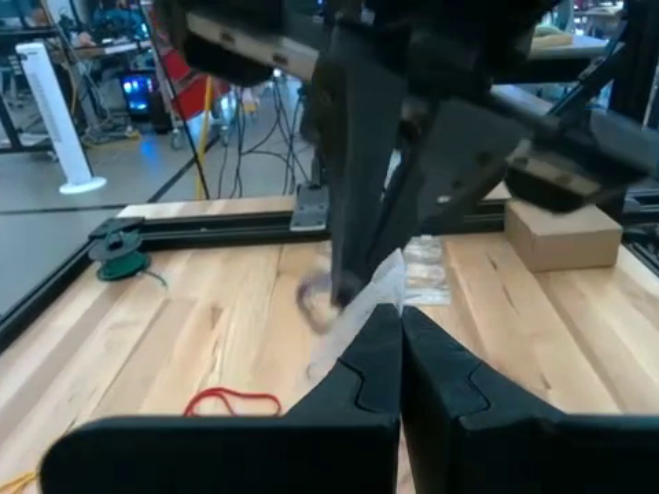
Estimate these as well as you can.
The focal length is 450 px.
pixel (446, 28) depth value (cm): 16.1
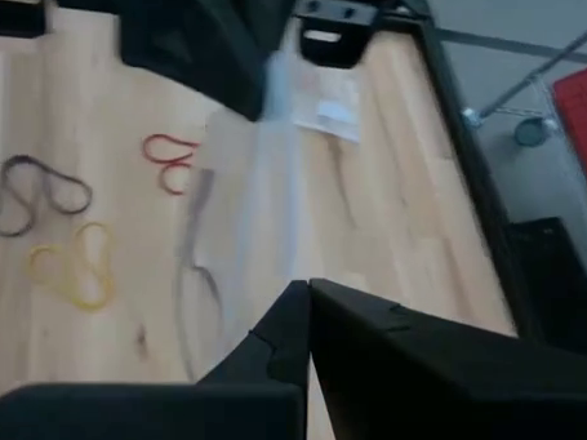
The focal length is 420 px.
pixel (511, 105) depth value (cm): 152.1
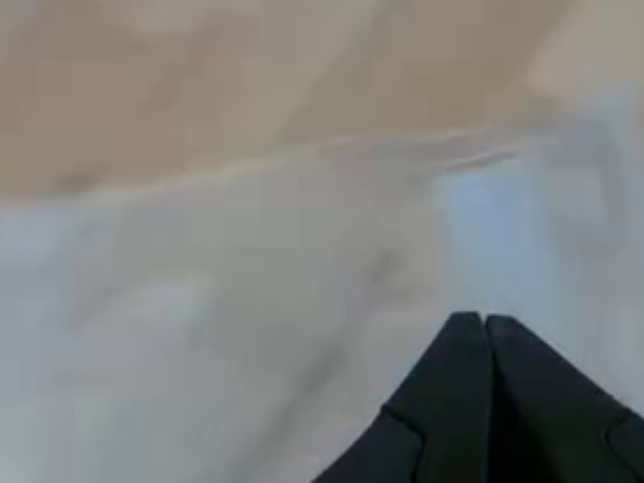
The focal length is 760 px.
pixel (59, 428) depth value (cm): 16.9
